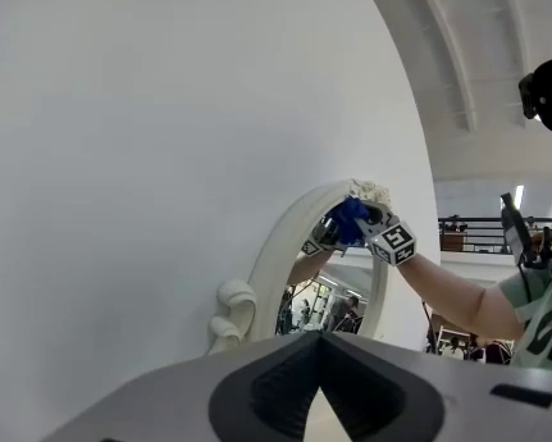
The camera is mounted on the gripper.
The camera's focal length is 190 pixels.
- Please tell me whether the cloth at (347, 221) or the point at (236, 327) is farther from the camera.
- The farther one is the cloth at (347, 221).
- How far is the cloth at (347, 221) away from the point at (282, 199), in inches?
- Roughly 7.7 inches in a straight line.
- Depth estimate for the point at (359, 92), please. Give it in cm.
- It's roughly 58.3 centimeters from the lens.
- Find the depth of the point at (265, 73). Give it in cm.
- Maybe 36.9 centimeters.
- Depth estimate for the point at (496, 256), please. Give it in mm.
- It's roughly 2029 millimeters from the lens.
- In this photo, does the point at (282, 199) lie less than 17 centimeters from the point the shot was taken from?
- no
